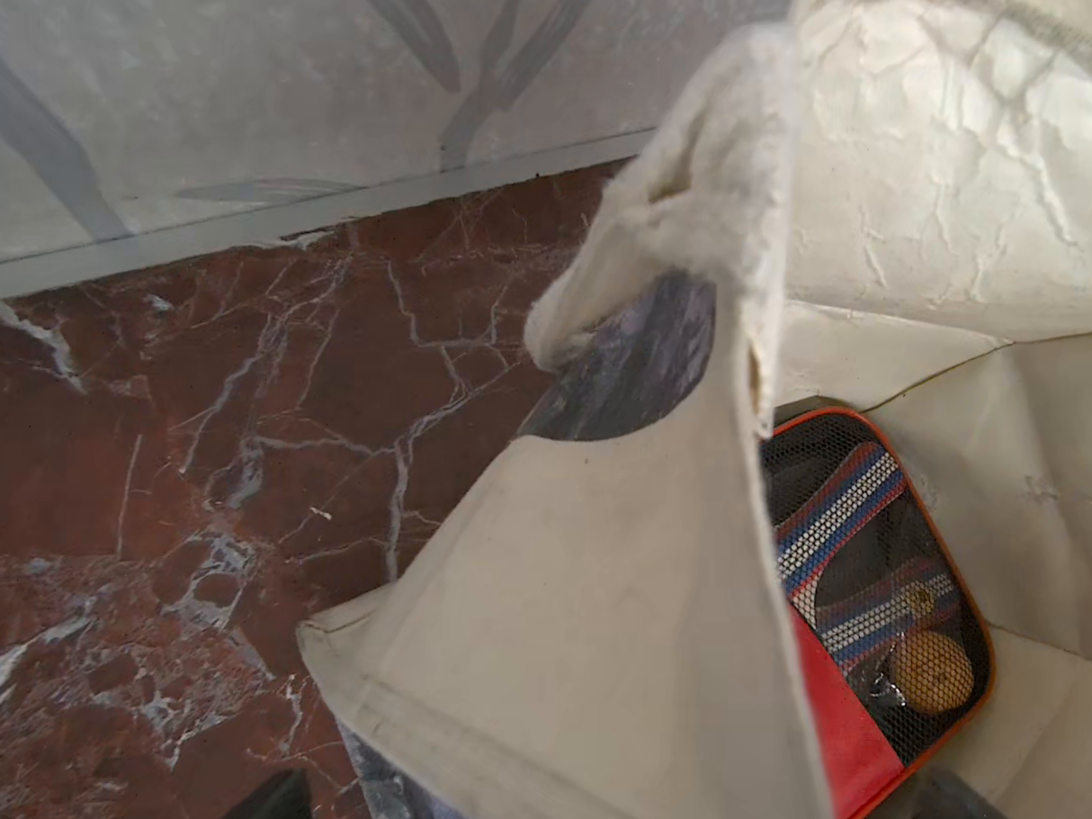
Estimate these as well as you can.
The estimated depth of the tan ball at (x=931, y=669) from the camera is 0.314 metres.
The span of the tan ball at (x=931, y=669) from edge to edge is 0.039 metres.
